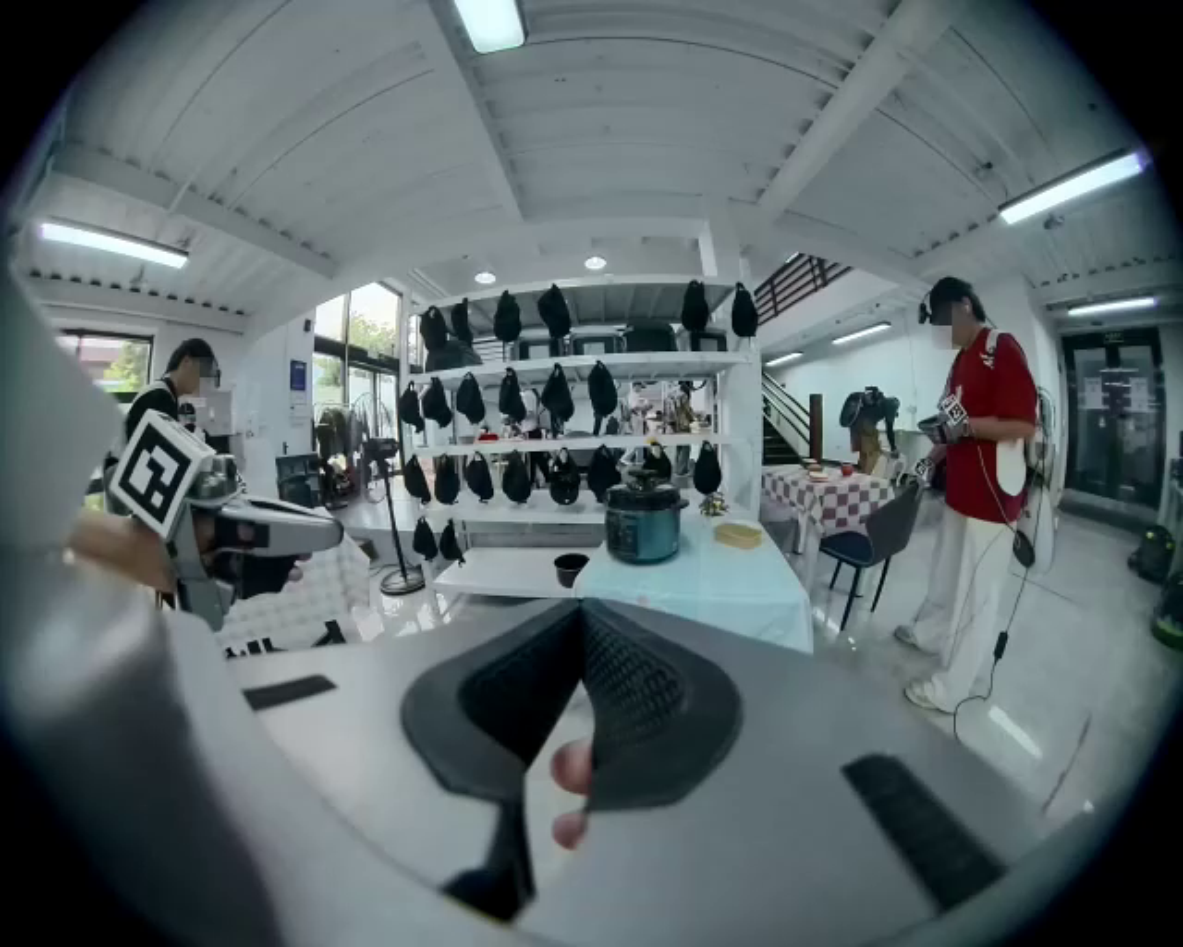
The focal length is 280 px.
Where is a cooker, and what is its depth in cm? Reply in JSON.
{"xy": [644, 522], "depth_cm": 80.3}
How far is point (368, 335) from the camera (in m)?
4.58
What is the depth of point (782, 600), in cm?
57.1
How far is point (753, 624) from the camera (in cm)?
59.2
